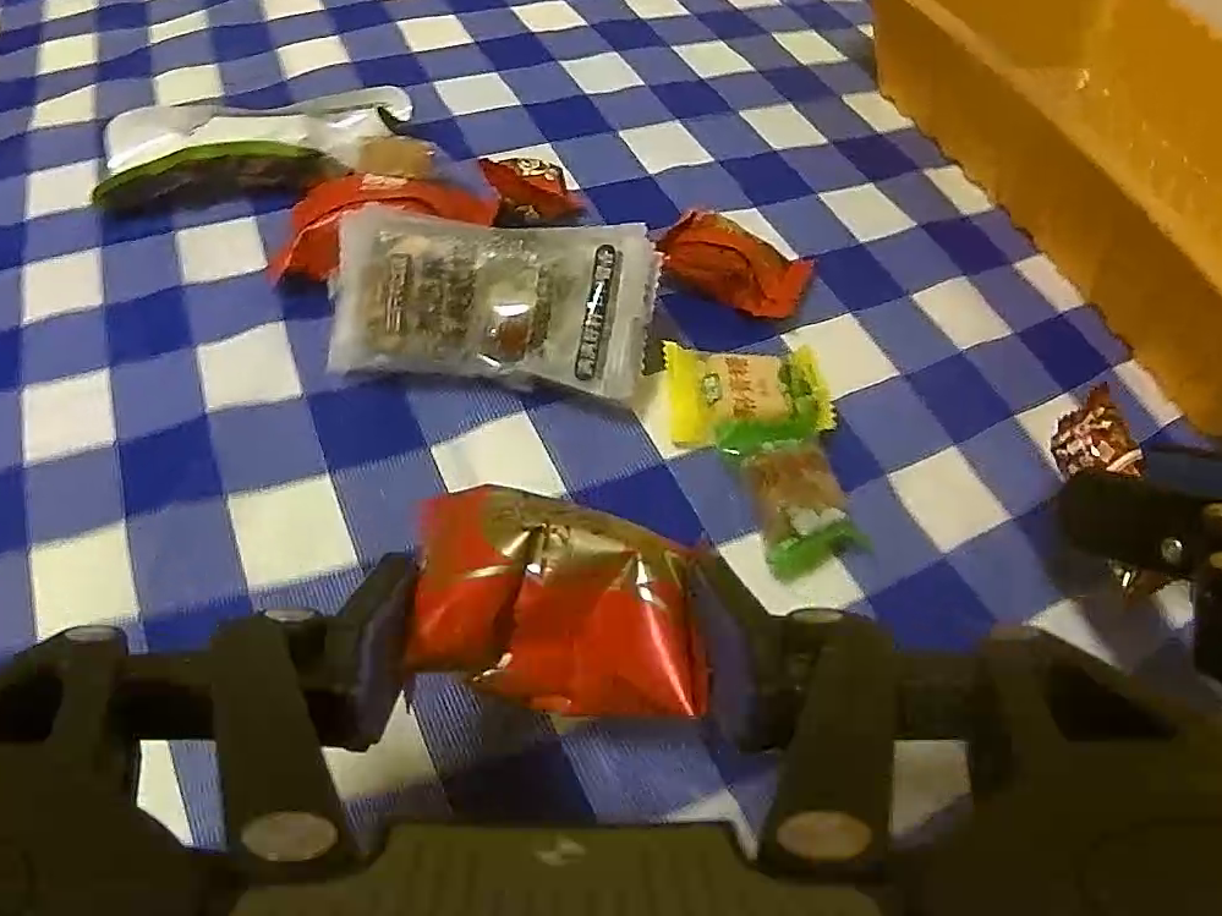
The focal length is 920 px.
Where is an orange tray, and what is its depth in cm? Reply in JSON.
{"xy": [1167, 153], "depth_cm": 37.6}
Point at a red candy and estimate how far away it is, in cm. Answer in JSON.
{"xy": [733, 259], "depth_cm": 26.8}
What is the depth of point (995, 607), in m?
0.21
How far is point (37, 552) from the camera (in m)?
0.20
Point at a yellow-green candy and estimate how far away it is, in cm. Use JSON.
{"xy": [746, 391], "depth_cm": 23.9}
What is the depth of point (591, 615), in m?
0.14
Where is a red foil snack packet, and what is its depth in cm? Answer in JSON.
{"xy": [564, 601], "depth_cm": 13.7}
